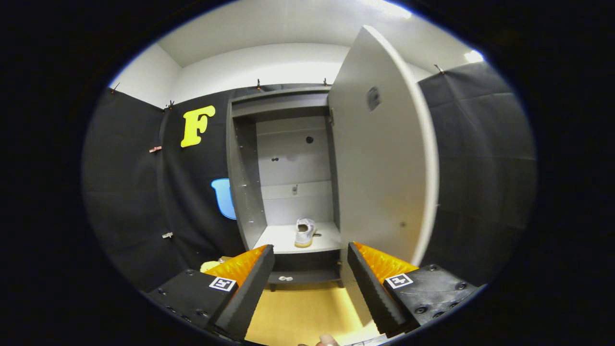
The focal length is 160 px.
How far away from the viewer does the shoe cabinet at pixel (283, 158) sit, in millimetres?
750 millimetres
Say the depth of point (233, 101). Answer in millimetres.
447 millimetres
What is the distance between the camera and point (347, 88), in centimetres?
30.2 centimetres
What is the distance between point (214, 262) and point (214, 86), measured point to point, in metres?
1.417 metres
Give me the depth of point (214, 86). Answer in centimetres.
86.1 centimetres
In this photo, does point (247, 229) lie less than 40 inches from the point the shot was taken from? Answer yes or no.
yes
